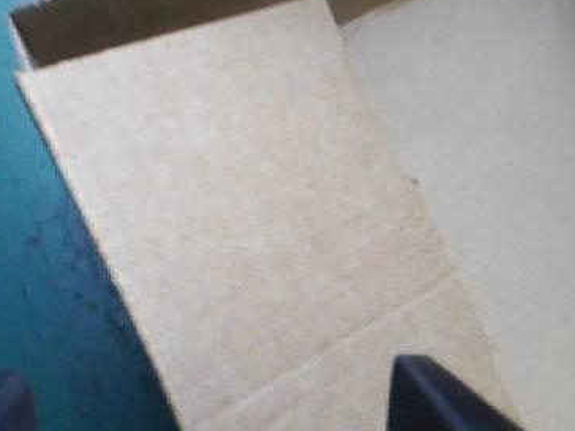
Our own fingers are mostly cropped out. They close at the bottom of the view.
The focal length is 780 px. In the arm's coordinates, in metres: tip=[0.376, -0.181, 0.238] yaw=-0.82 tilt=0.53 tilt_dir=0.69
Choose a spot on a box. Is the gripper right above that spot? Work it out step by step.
Box: at (365, 119)
Spot straight below the gripper: (204, 397)
Error right in the picture ≈ 0.046 m
Error up in the picture ≈ 0.070 m
Picture right, in the arm's axes = (cos(yaw), sin(yaw)) = (cos(-0.82), sin(-0.82)) = (0.682, -0.731)
Picture up, in the arm's axes = (-sin(yaw), cos(yaw)) = (0.731, 0.682)
Move = error right × picture right + error up × picture up = 0.046 × (0.682, -0.731) + 0.070 × (0.731, 0.682) = (0.083, 0.014) m
New position = tip + move = (0.376, -0.181) + (0.083, 0.014) = (0.459, -0.167) m
Distance to move = √(0.083² + 0.014²) = 0.084 m
Lined up (within 0.02 m)? 0.084 ≥ 0.02, so no
